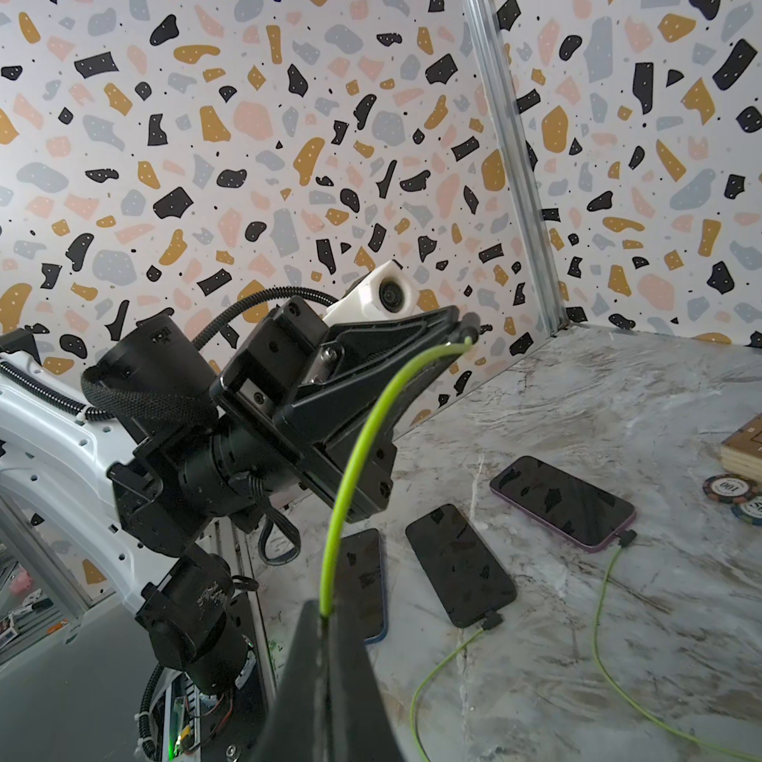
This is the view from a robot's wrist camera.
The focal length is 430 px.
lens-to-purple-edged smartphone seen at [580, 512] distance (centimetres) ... 45.6
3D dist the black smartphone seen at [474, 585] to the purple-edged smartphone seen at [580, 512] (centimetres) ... 13.8
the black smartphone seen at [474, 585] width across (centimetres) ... 7.2
